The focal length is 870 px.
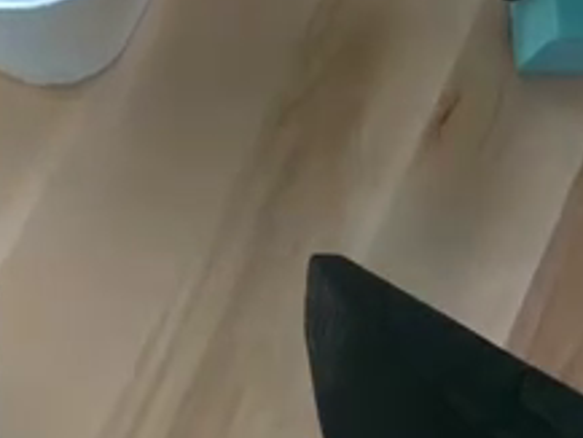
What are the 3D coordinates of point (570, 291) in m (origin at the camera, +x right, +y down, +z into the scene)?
(0.076, 0.020, 0.262)

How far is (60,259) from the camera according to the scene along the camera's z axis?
0.801ft

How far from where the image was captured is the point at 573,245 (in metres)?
0.265

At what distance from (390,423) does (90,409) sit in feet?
0.568

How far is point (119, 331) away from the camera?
0.243 meters

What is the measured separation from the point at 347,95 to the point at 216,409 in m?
0.099

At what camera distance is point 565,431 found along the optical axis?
0.220ft

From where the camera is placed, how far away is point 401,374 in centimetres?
7.9

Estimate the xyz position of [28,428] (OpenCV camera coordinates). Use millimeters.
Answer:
(-72, 58, 235)

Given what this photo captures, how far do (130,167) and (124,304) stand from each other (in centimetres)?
4.0

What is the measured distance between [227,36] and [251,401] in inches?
4.21

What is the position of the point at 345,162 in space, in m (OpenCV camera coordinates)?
(0.015, -0.017, 0.260)

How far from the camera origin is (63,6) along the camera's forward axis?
179 millimetres

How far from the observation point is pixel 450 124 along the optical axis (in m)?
0.266

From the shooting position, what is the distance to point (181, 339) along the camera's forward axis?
9.65 inches

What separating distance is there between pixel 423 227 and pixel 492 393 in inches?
7.48

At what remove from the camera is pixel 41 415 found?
0.776ft
